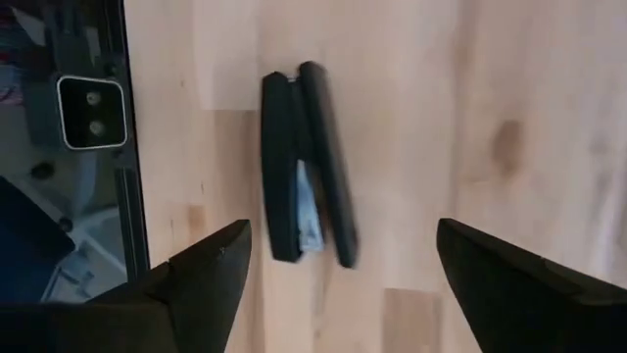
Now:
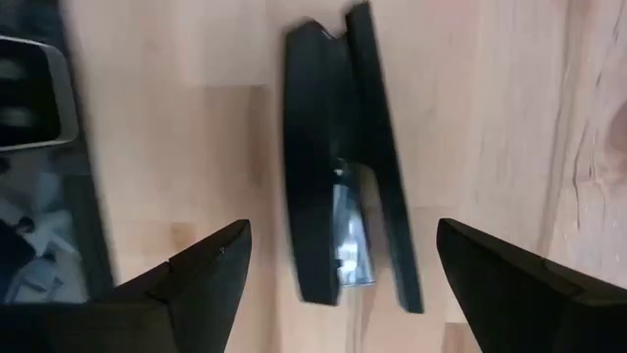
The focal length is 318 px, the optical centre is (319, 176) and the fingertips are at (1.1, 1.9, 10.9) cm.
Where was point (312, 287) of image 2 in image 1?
[279, 249]
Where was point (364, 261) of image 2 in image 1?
[315, 231]
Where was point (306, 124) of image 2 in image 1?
[275, 138]
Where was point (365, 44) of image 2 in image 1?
[310, 87]
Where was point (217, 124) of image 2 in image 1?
[222, 136]
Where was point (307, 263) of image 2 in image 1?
[276, 233]
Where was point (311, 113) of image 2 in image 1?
[278, 131]
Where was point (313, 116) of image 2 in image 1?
[279, 133]
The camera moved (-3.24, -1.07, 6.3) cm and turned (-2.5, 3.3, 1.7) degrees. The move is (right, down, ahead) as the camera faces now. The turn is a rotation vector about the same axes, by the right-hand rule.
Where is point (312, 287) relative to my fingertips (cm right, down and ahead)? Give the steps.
In image 1: (279, 249)
Lens distortion: small
Without the rotation = (279, 249) rotated by (2.5, -3.3, -1.7) degrees = (263, 237)
Disparity in y = 237 - 287 = -50 px
Pixels from centre = 237 - 176 = 61 px
Depth = (focal length * move down - pixels from centre * move ahead) / disparity = (318 * (-1.07) - 61 * 6.3) / (-50) = (-340.26 - 384.3) / (-50) = -724.56 / (-50) = 14.5 cm
Right of the camera = (x - centre x) * depth / focal length = (312 - 319) * 14.5 / 318 = -0.3 cm
Down from the camera = (y - centre y) * depth / focal length = (287 - 176) * 14.5 / 318 = 5.1 cm
From the fingertips = (right, down, depth) - fingertips = (-0.3, 5.1, 14.5) - (1.1, 1.9, 10.9) = (-1.4, 3.2, 3.6) cm
Between the fingers? no
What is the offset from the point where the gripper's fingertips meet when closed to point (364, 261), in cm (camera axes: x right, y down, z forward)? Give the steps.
In image 1: (315, 231)
Lens distortion: small
Without the rotation = (315, 231) rotated by (2.5, -3.3, -1.7) degrees = (298, 217)
Disparity in x = 298 - 364 = -66 px
Pixels from centre = 298 - 319 = -21 px
Depth = (focal length * move right - pixels from centre * move ahead) / disparity = (318 * (-3.24) - (-21) * 6.3) / (-66) = (-1030.32 - (-132.3)) / (-66) = -898.02 / (-66) = 13.6 cm
Right of the camera = (x - centre x) * depth / focal length = (364 - 319) * 13.6 / 318 = 1.9 cm
Down from the camera = (y - centre y) * depth / focal length = (261 - 176) * 13.6 / 318 = 3.6 cm
From the fingertips = (right, down, depth) - fingertips = (1.9, 3.6, 13.6) - (1.1, 1.9, 10.9) = (0.8, 1.7, 2.7) cm
Between the fingers? no
